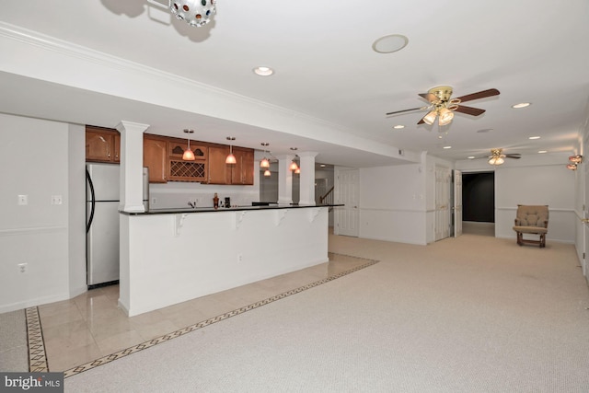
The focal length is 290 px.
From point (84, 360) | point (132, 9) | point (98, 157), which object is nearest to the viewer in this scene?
point (132, 9)

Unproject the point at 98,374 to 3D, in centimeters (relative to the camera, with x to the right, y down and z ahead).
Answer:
(-148, 134, 217)

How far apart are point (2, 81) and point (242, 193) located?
4.33m

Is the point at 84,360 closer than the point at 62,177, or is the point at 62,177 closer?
the point at 84,360

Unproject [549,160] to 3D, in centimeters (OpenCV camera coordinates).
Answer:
(725, -102, 816)

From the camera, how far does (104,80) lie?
8.21 ft

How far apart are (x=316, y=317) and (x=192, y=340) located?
4.22 ft

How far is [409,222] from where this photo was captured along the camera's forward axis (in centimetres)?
806

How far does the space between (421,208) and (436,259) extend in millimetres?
2086

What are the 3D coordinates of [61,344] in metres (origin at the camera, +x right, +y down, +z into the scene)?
(-2.11, 1.34, 2.60)

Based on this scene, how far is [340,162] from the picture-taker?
771cm

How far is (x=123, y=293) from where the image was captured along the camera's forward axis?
3414 mm

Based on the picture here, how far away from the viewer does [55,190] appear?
3.71m

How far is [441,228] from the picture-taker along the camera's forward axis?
28.8ft

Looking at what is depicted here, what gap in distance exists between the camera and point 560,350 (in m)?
2.51

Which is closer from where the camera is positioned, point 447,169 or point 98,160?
point 98,160

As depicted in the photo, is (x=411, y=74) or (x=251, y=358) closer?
(x=251, y=358)

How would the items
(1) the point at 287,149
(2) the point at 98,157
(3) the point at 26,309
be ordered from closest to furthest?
1. (3) the point at 26,309
2. (2) the point at 98,157
3. (1) the point at 287,149

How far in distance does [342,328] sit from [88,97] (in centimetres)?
326

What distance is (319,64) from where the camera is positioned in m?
2.64

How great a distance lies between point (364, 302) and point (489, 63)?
9.40 ft

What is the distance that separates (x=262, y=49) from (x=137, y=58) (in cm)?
113

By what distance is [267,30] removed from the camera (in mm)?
2104
